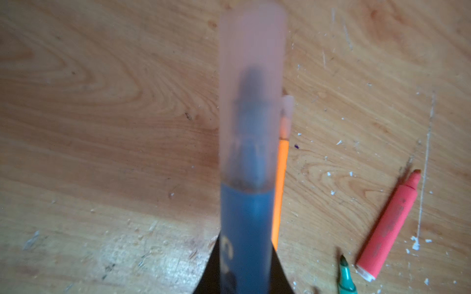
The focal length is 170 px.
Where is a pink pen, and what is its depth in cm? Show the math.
Position in the image: (376, 250)
Edge pixels: (363, 277), (419, 169)
Size in the image = √((419 - 363)² + (277 - 169)²) = 122 px
Real size ≈ 12.3 cm
Distance = focal length × real size / size in the image = 170 × 12.3 / 122 = 17.1 cm
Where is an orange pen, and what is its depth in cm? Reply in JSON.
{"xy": [287, 99], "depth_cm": 14.5}
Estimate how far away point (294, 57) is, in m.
0.157
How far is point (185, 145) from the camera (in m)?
0.131
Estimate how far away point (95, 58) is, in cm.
11.8
